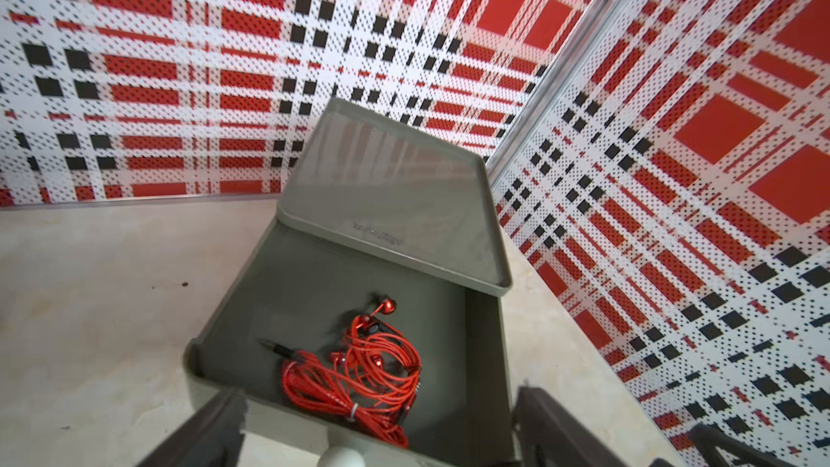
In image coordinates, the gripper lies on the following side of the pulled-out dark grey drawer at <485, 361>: left.
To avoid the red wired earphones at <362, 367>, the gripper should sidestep right.
